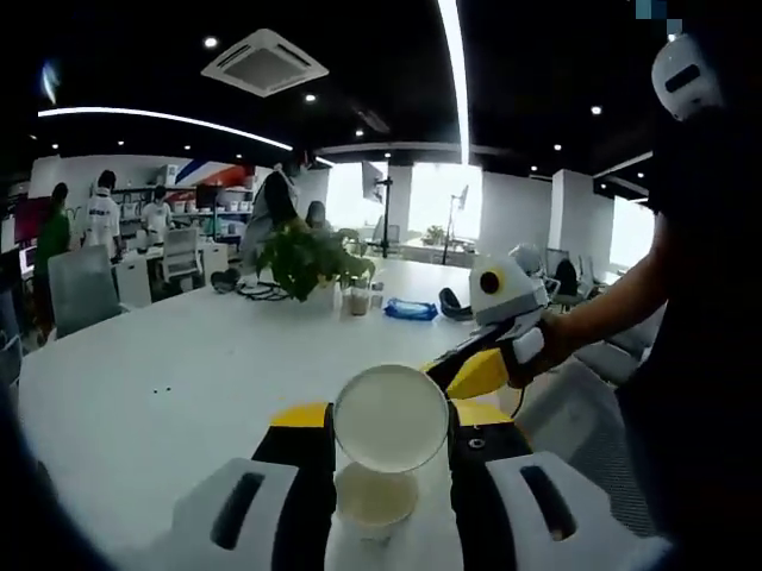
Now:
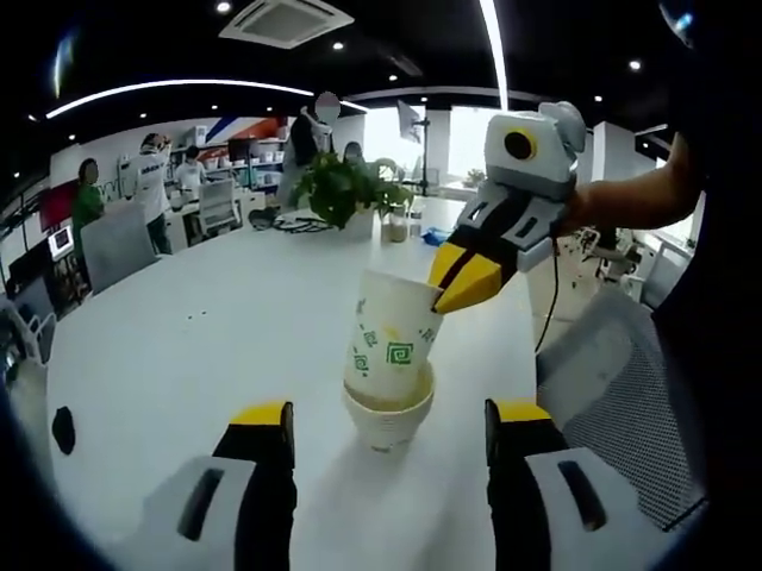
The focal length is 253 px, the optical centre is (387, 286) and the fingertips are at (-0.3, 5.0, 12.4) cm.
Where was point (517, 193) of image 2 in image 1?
[490, 324]
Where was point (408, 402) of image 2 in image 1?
[392, 515]
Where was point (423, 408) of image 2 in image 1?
[401, 519]
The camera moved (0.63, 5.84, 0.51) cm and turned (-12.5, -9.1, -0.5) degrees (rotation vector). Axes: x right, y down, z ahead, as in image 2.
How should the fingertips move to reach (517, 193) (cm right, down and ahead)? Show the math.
Match in image 1: (490, 324)
Lens distortion: too large to triangulate
Depth ≈ 18.3 cm
Right of the camera ≈ 10.9 cm
Down from the camera ≈ -7.9 cm
From the fingertips = (right, down, depth) - fingertips = (10.9, -7.9, 18.3) - (-0.3, 5.0, 12.4) = (11.2, -12.9, 5.9) cm
Between the fingers? no
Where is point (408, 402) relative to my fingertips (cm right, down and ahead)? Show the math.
Match in image 1: (392, 515)
Lens distortion: too large to triangulate
Depth ≈ 18.1 cm
Right of the camera ≈ 1.6 cm
Down from the camera ≈ 9.0 cm
From the fingertips = (right, down, depth) - fingertips = (1.6, 9.0, 18.1) - (-0.3, 5.0, 12.4) = (1.9, 4.0, 5.7) cm
Between the fingers? no
